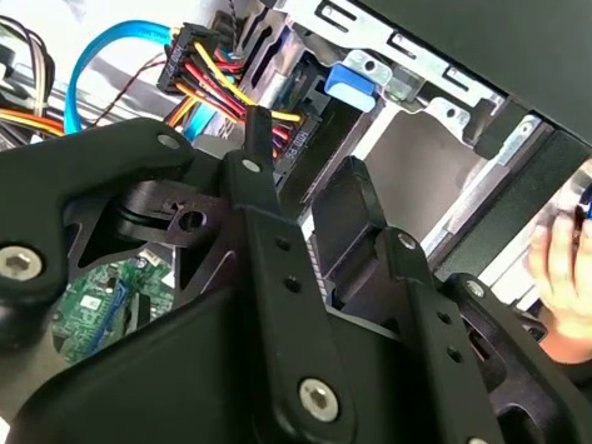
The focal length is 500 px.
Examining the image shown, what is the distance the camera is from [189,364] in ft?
0.23

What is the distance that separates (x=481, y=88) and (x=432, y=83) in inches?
0.70

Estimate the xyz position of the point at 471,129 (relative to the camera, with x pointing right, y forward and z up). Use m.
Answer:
(0.061, 0.175, 0.033)

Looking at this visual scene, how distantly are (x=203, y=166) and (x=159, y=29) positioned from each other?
9.8cm

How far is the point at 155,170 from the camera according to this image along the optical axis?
98 millimetres

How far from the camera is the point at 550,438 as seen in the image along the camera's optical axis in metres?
0.10

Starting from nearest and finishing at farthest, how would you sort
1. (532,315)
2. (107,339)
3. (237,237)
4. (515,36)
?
(237,237)
(515,36)
(107,339)
(532,315)

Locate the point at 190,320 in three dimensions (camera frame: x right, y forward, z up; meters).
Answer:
(-0.016, 0.076, -0.015)

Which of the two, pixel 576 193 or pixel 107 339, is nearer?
pixel 107 339

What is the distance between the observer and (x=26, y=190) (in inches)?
2.94

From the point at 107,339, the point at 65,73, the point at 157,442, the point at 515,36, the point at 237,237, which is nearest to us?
the point at 157,442

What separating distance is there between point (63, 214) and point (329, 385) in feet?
0.16

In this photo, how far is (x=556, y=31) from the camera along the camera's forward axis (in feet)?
0.48

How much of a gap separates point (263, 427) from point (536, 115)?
148 millimetres

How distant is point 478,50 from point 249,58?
0.356 feet

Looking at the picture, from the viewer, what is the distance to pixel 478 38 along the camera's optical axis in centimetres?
14.5

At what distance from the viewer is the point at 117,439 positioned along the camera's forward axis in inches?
2.25

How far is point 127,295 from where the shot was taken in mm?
359

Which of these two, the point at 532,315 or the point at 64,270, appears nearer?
the point at 64,270

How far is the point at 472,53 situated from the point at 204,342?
0.393 ft

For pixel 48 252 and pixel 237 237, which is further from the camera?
pixel 237 237

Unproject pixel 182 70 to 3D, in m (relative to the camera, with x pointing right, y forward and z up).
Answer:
(-0.038, 0.158, 0.050)

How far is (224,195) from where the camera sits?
0.10 m
